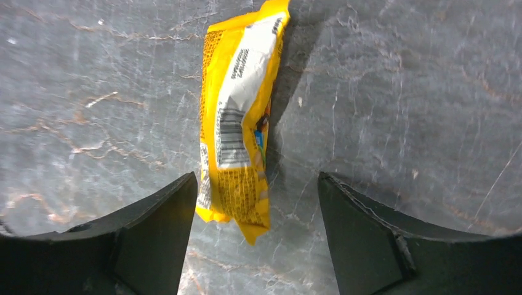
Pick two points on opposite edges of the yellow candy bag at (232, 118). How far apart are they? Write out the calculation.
Real size ≈ 3.8 cm
Opposite edges: (200, 115), (268, 122)
Apparent size = √((268 − 200)² + (122 − 115)²) = 68 px
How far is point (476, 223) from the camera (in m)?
0.13
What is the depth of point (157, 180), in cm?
19.2
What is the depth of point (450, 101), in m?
0.13
